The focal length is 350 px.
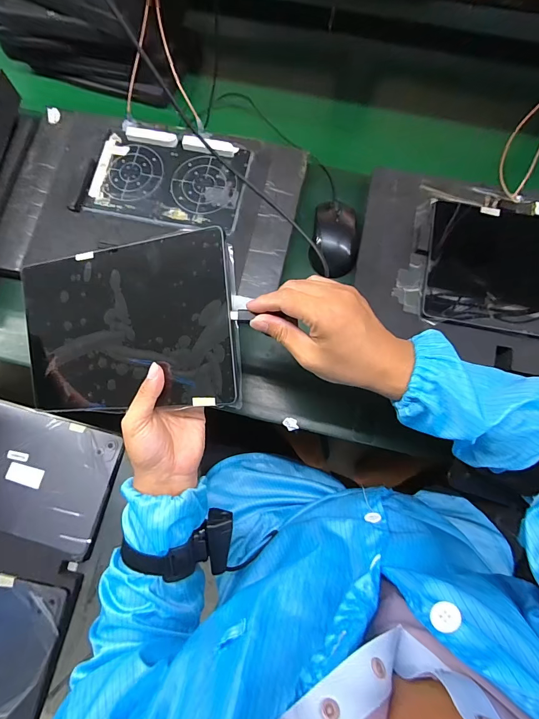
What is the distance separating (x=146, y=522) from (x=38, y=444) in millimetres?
285

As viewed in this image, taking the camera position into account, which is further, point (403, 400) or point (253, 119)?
point (253, 119)

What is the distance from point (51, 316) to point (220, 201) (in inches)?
10.13

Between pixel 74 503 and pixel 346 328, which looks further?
pixel 74 503

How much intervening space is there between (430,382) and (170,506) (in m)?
0.271

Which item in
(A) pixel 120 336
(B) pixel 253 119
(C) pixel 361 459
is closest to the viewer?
(A) pixel 120 336

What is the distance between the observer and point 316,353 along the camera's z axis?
0.306 metres

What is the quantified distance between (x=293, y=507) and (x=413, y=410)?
314 mm

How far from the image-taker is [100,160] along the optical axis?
0.496 meters

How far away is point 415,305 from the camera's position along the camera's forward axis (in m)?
0.447

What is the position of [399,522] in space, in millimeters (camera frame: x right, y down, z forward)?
(156, 195, 409)

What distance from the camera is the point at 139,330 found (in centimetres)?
35.9

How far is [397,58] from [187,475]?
0.787 metres

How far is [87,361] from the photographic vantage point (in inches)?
14.76

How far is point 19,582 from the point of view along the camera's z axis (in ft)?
1.495

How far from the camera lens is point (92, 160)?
1.633 ft

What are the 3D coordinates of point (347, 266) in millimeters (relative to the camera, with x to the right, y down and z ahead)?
(104, -124, 474)

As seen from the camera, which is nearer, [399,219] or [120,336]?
[120,336]

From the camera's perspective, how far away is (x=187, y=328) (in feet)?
1.117

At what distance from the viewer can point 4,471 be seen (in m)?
0.496

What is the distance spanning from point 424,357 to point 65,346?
36.8 cm

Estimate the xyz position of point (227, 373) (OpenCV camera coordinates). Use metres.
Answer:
(-0.039, 0.013, 0.329)

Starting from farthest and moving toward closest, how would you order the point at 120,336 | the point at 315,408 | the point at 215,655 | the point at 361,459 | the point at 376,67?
the point at 361,459, the point at 376,67, the point at 315,408, the point at 120,336, the point at 215,655
